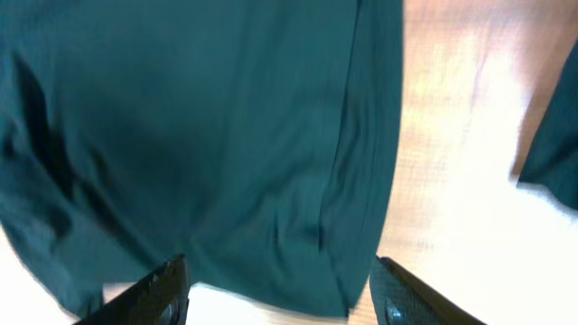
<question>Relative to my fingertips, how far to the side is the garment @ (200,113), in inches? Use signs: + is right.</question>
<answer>-3.4</answer>
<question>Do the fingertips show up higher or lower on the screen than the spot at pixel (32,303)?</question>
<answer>higher</answer>
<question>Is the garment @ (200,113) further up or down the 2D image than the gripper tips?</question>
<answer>up</answer>
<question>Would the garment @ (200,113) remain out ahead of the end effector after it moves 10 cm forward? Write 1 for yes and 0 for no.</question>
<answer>1</answer>
